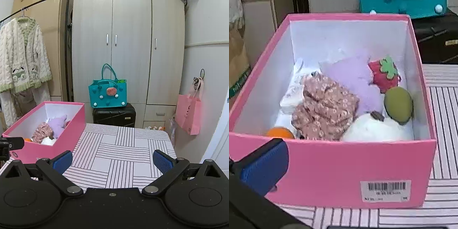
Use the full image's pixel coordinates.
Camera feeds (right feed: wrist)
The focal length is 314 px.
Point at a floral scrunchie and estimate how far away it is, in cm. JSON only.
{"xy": [326, 107], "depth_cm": 35.8}
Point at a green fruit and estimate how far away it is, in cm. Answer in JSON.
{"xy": [398, 104], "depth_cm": 43.4}
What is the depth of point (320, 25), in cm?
50.8
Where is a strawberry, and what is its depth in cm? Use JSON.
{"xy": [385, 72], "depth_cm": 49.3}
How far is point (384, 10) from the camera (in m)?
1.02
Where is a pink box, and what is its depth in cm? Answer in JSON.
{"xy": [316, 175], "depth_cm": 28.5}
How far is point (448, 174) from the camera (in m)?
0.37
